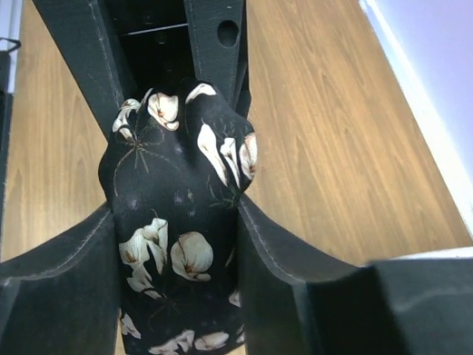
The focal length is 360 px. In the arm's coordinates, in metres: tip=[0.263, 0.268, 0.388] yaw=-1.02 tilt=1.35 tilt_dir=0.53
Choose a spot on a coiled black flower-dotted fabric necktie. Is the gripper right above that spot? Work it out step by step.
Coiled black flower-dotted fabric necktie: pixel (176, 171)
Where the gripper would land: (163, 295)
Offset right in the image ≈ -0.004 m
Offset up in the image ≈ -0.001 m
Image right, in the arm's axes = (cos(yaw), sin(yaw)) = (cos(-1.02), sin(-1.02)) = (0.523, -0.852)
Image up, in the arm's axes = (-sin(yaw), cos(yaw)) = (0.852, 0.523)
Move = offset right × image right + offset up × image up = -0.004 × (0.523, -0.852) + (-0.001) × (0.852, 0.523) = (-0.003, 0.003) m
New position = tip + move = (0.263, 0.268) + (-0.003, 0.003) = (0.260, 0.271) m
Distance to move = √((-0.003)² + 0.003²) = 0.004 m
Lined up (within 0.02 m)? 0.004 < 0.02, so yes
